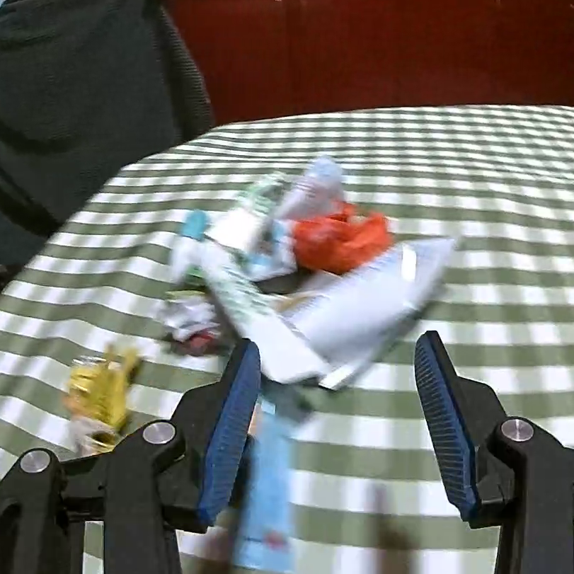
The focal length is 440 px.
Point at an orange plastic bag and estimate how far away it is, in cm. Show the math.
Location: (339, 243)
Endpoints: (295, 257), (387, 223)
Size in the image = sqrt((387 - 295)**2 + (257 - 223)**2) = 98 px
Physical size ~ 5.1 cm
Depth = focal length * physical size / size in the image = 440 * 5.1 / 98 = 22.9 cm
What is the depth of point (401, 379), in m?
0.184
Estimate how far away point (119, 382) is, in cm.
16.9
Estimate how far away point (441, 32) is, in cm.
125.4
